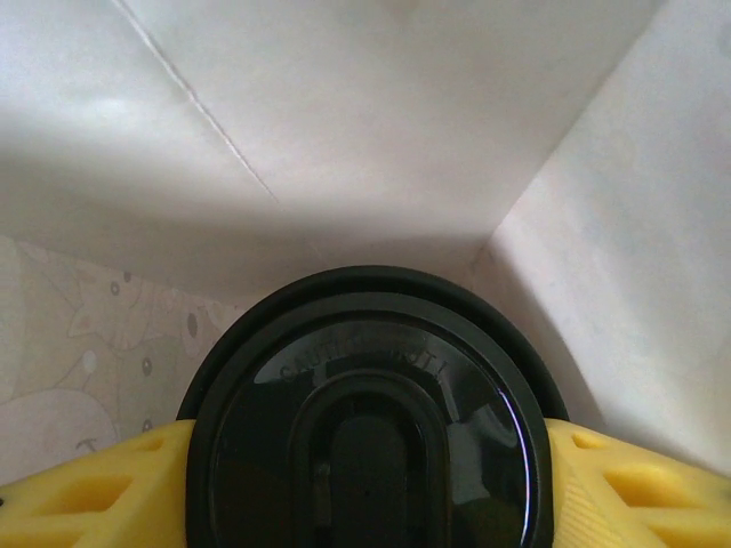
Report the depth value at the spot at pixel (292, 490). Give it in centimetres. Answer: approximately 7.9 centimetres
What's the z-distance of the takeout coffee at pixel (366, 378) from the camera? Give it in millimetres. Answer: approximately 82 millimetres
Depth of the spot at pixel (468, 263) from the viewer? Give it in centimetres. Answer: approximately 13.6 centimetres
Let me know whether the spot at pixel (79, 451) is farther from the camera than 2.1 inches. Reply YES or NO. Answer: YES
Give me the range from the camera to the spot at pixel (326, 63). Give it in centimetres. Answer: approximately 6.7 centimetres
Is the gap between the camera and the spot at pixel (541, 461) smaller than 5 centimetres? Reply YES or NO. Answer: NO
